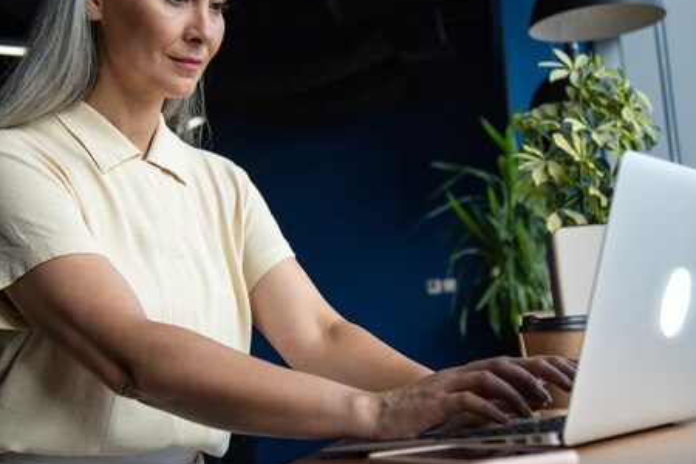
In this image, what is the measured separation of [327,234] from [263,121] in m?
1.30

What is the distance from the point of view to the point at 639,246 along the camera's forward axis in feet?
3.55

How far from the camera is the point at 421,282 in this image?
956 centimetres

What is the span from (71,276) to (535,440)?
0.60 metres

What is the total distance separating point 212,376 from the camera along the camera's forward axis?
1225 millimetres

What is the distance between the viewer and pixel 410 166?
32.1 ft

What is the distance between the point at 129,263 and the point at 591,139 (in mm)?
1139

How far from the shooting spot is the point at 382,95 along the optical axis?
921 cm

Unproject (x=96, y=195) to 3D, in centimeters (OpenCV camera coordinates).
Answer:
(-37, -5, 158)

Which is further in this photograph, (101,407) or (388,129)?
(388,129)

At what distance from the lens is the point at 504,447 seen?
41.8 inches

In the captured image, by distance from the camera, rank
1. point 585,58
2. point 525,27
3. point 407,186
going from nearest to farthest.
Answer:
point 585,58 < point 525,27 < point 407,186

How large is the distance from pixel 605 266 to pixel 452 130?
879 cm

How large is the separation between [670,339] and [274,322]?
2.55 ft

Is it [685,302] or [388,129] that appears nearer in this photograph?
[685,302]

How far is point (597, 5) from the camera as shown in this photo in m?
3.18

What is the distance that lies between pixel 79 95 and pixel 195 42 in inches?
8.0

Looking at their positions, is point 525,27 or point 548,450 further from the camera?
point 525,27

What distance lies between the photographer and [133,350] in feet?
4.16

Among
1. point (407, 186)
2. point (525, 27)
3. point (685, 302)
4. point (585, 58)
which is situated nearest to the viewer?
point (685, 302)

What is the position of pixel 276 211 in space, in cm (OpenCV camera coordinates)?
(-68, -20, 1015)

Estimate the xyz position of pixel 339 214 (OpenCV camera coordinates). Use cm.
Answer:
(-8, -16, 985)

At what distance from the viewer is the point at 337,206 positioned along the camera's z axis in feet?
32.4
